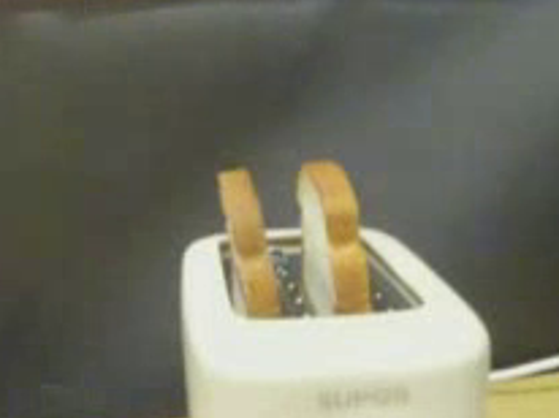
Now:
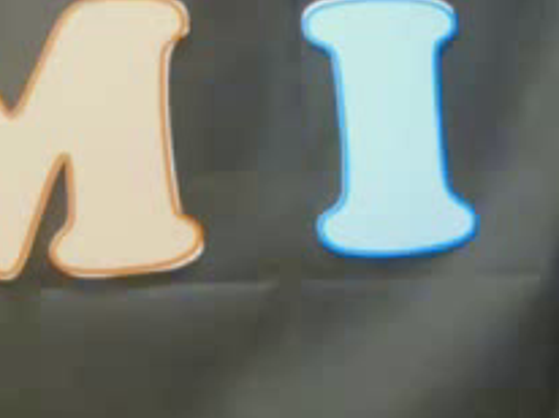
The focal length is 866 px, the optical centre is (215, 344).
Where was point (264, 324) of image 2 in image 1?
[316, 56]
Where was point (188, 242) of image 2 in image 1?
out of view
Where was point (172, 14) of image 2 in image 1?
out of view
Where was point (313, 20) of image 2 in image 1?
out of view
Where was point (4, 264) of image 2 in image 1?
out of view
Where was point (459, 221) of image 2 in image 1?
out of view
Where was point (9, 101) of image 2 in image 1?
out of view
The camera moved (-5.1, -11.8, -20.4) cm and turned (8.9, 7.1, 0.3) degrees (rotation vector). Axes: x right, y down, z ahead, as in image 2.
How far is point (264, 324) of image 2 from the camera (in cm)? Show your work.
In image 1: (316, 56)
Lens distortion: too large to triangulate
Estimated depth ~ 83.9 cm
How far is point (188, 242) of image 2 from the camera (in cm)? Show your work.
In image 1: out of view, so can't triangulate
Estimated depth ~ 81.5 cm
